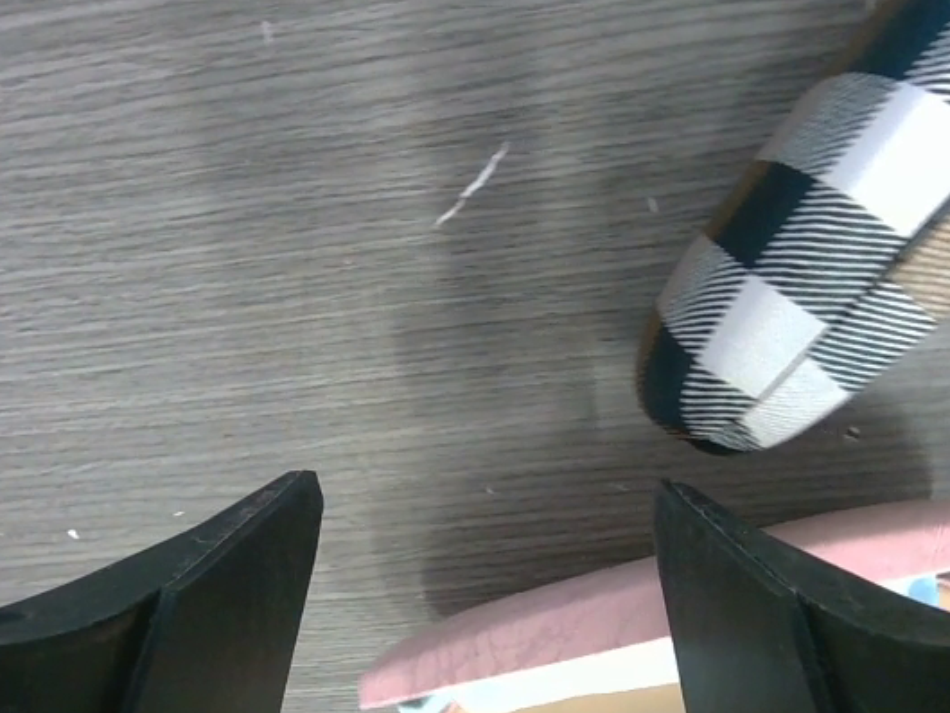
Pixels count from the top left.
Prompt: Tell me how far into the scene the small white fleck @ <476, 185> sits, measured from the camera. A rough figure will do.
Response: 16 cm

